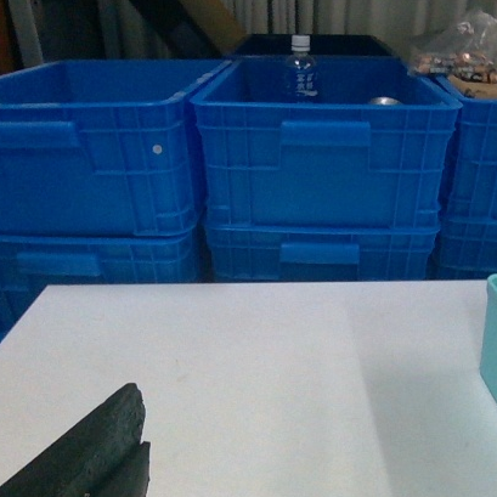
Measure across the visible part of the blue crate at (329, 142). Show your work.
Physical size ≈ 28.6 cm
Edge pixels: (203, 142), (447, 142)
Apparent size = 447 - 203 = 244 px
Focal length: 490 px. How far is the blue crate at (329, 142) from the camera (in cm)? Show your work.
Depth = focal length × physical size / apparent size = 490 × 28.6 / 244 = 57.4 cm
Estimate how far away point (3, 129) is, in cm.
52.1
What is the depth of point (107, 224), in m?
0.584
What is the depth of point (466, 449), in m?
0.389
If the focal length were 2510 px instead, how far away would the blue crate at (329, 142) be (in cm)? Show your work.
Depth = focal length × physical size / apparent size = 2510 × 28.6 / 244 = 294.2 cm
